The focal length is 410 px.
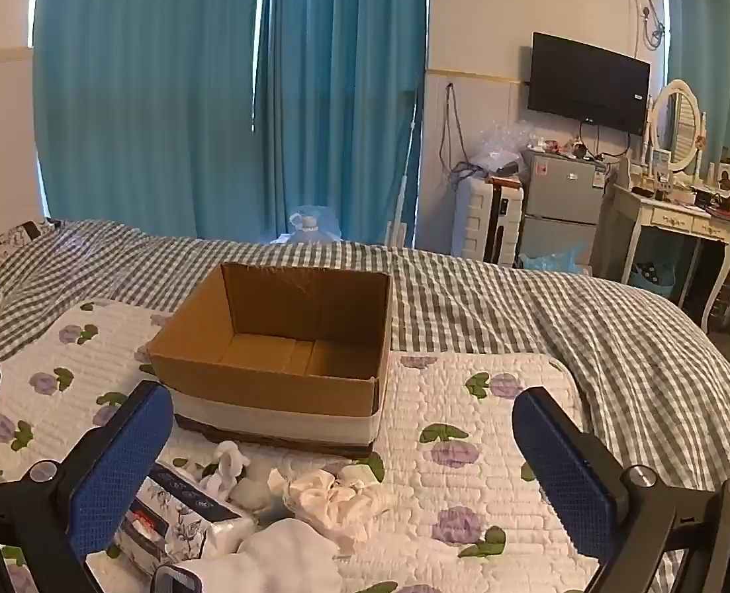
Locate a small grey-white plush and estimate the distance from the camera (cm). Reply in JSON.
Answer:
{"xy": [239, 476], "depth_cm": 32.6}

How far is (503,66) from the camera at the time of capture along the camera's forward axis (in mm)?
1846

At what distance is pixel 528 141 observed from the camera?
182.7 centimetres

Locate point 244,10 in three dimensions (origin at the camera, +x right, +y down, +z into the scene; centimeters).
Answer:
(-62.0, -149.6, 168.9)

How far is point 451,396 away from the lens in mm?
463

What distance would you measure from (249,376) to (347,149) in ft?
6.959

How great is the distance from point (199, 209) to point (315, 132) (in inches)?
35.36

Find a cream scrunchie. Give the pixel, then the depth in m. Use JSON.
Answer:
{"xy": [339, 499], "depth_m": 0.311}

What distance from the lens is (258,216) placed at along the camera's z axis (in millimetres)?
2371

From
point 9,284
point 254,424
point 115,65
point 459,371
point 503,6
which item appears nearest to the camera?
point 254,424

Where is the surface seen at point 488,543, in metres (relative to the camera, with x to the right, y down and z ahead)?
(0.112, 0.221, 0.304)

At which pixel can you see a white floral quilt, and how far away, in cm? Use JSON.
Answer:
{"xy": [478, 486], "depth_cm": 35.5}

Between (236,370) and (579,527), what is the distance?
1.005 ft

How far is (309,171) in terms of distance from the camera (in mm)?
2332

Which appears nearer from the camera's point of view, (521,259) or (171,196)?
(171,196)

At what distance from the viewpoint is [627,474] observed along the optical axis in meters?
0.069

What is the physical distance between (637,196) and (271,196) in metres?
2.069

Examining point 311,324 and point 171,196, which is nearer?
point 311,324

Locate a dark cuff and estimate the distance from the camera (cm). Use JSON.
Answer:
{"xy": [175, 584], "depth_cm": 19.0}

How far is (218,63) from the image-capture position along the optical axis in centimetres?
158.0

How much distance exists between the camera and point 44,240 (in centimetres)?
75.0

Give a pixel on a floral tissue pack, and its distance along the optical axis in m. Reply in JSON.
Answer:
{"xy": [180, 512], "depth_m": 0.236}

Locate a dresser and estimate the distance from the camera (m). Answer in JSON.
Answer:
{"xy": [676, 221], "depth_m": 1.602}
